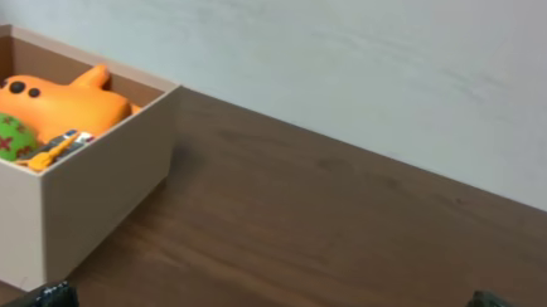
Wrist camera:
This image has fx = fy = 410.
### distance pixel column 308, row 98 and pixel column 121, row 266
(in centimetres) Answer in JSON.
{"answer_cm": 38.7}

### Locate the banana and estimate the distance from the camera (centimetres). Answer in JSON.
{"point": null, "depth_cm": null}

